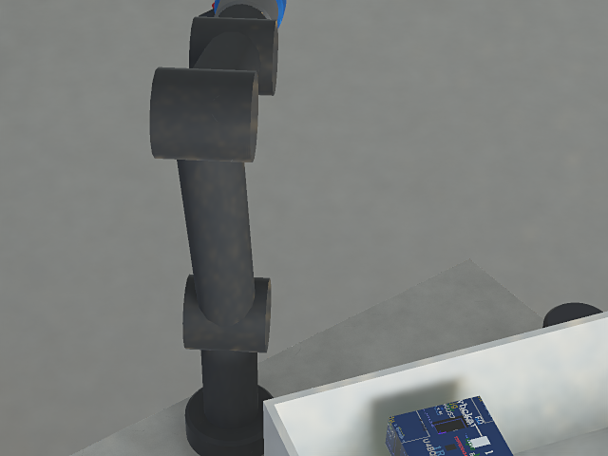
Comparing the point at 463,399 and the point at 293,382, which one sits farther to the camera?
the point at 293,382

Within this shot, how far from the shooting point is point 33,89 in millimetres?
3718

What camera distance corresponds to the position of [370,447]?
151.7cm

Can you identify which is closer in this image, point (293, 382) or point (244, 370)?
point (244, 370)

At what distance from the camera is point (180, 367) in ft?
9.790

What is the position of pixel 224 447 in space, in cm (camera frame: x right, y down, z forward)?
(-8.1, 22.6, 157.7)

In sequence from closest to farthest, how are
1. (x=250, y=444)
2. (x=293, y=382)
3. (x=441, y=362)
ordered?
(x=441, y=362), (x=250, y=444), (x=293, y=382)

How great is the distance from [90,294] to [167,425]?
5.043 ft

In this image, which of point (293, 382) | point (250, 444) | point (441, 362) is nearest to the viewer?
point (441, 362)

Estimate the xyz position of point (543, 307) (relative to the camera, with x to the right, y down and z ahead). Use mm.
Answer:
(488, 161, 3122)

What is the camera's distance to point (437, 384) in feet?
4.902

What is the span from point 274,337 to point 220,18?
160.9cm

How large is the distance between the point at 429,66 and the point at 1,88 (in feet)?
3.448

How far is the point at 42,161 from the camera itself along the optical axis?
3.497m

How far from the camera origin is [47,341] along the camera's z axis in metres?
3.038

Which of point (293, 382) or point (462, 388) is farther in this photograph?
point (293, 382)

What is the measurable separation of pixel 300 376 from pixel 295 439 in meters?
0.230

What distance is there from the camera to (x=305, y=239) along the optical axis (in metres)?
3.284

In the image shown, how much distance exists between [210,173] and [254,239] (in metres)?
2.013

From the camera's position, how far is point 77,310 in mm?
3109

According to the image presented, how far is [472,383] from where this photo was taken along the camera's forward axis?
151.2cm

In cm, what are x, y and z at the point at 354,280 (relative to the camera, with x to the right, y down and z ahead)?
(10.5, 10.9, 318.3)

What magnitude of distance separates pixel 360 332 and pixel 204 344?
296 millimetres
